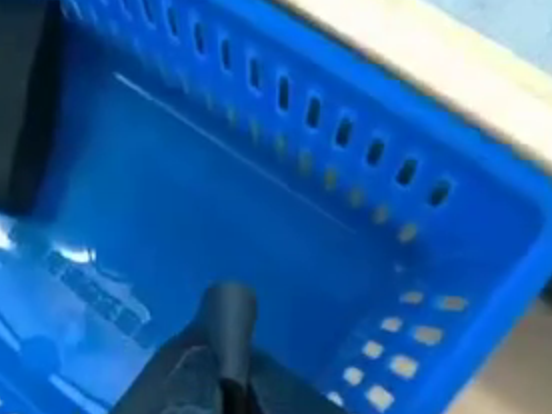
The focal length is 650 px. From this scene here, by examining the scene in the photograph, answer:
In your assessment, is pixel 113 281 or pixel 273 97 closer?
pixel 273 97

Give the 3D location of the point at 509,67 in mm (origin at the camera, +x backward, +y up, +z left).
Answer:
(-170, 33, -55)

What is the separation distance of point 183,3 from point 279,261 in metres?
0.066

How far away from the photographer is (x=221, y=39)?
0.417 feet

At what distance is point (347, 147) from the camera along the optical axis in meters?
0.133

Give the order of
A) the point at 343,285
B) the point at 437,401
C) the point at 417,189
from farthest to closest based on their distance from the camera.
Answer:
the point at 343,285, the point at 417,189, the point at 437,401

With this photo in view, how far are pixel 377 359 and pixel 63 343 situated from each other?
79 mm

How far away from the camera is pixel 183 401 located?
78 millimetres

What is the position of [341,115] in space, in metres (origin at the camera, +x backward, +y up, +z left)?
(-0.123, 0.016, -0.011)

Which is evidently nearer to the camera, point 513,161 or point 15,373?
point 513,161

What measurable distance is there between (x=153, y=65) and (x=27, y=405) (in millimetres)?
92

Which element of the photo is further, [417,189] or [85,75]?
[85,75]

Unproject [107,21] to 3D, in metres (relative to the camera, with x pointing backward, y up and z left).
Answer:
(-0.155, 0.044, 0.041)

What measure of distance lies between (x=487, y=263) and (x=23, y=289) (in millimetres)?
114

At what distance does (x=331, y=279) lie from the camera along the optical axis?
159mm

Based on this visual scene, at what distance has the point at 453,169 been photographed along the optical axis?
4.48 inches

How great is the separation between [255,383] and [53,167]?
0.350 feet

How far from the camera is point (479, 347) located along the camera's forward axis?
0.336 feet

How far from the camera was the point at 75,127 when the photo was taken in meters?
0.172

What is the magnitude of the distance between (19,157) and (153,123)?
3.6 cm

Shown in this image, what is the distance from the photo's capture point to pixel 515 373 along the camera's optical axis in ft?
0.513

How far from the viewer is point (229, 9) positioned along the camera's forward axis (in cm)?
11.6

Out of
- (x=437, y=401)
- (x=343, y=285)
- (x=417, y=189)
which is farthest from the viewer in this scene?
(x=343, y=285)
